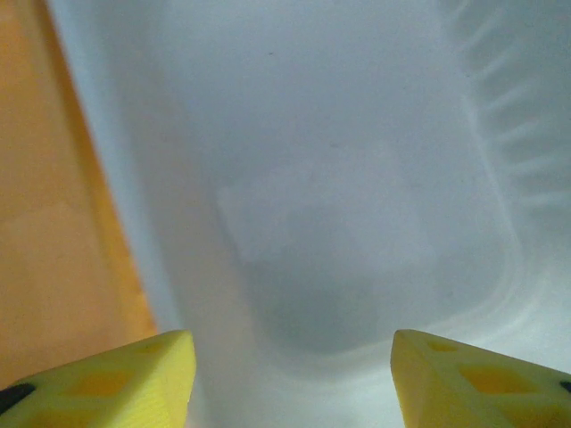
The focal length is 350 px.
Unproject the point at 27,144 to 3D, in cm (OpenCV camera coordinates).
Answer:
(-13.3, -3.8, 17.7)

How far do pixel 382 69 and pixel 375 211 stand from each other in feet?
0.226

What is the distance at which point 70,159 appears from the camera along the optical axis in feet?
0.572

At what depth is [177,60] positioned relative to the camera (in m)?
0.169

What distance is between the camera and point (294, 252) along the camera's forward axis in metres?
0.168

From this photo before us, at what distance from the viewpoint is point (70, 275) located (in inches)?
6.85

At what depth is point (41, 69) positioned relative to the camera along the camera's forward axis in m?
0.176

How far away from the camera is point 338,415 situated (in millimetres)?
168

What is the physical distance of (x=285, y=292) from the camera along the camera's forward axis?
0.552 ft

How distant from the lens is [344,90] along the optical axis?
16.8cm

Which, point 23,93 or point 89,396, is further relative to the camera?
point 23,93

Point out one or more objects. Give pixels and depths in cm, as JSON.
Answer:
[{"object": "orange tray", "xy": [36, 177], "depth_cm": 17.6}]

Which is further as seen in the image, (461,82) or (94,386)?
(461,82)

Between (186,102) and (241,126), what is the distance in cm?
2.9

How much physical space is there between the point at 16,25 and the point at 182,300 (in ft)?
0.534

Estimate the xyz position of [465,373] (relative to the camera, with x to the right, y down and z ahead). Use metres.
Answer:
(0.036, 0.031, 0.069)

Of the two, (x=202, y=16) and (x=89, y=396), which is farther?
(x=202, y=16)

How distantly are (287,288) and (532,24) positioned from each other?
0.571ft
